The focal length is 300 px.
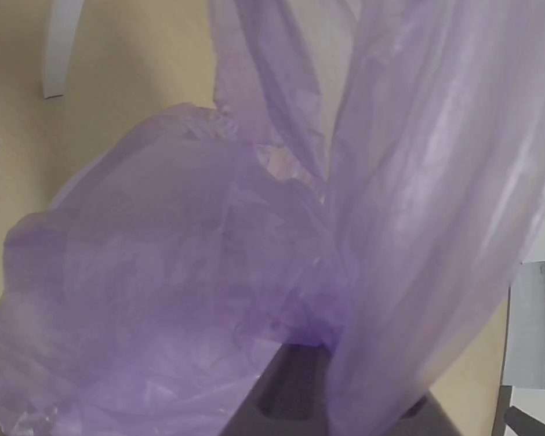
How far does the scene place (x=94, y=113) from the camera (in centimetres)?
38.0

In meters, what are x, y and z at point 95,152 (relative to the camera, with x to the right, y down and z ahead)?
(-0.243, -0.077, 0.385)

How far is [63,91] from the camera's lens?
0.35 meters

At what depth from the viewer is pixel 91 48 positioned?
14.49 inches

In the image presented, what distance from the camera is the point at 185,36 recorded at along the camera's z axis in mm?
459

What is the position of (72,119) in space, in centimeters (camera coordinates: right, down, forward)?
(-27.4, -11.5, 36.3)

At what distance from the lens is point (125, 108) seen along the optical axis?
40.7 centimetres

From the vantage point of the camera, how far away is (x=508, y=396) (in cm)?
152.0

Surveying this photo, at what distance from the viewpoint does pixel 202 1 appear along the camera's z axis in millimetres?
473

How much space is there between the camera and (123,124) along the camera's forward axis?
407mm

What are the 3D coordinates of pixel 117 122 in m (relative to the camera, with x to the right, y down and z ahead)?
(-0.225, -0.124, 0.402)

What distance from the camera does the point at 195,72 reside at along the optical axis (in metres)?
0.47
